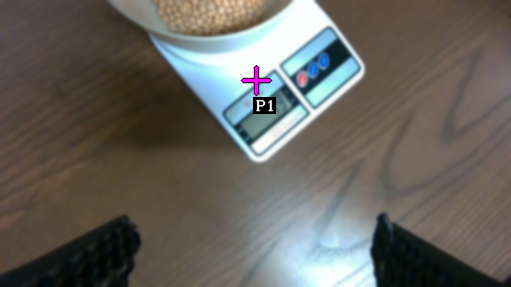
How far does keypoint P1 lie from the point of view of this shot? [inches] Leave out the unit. 9.8
